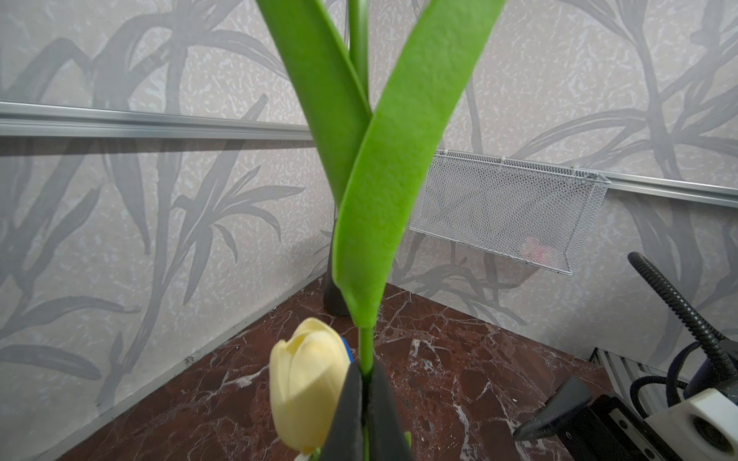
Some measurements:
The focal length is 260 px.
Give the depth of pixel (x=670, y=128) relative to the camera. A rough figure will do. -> 47 cm or so.
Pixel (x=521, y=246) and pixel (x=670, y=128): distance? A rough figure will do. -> Looks like 32 cm.
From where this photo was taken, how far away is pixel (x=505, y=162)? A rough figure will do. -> Pixel (x=505, y=162) sits about 58 cm away.
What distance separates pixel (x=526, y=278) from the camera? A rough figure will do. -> The camera is 65 cm from pixel (x=526, y=278).
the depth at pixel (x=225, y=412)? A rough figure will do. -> The camera is 40 cm from pixel (x=225, y=412).
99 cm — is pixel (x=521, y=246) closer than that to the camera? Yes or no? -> Yes
